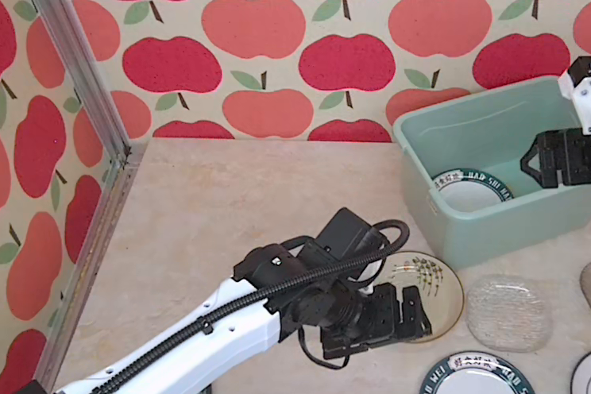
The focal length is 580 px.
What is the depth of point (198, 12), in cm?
103.4
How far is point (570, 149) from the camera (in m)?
0.654
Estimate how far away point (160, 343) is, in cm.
47.0
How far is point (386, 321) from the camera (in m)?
0.672
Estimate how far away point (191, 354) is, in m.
0.481
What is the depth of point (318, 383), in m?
0.915
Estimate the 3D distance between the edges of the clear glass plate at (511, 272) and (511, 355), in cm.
14.4
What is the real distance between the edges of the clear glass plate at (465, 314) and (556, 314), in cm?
15.1
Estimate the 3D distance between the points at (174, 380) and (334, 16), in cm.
76.4
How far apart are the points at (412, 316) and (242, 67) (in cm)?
65.9
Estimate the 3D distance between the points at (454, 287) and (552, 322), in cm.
17.0
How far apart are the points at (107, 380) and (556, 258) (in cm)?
82.8
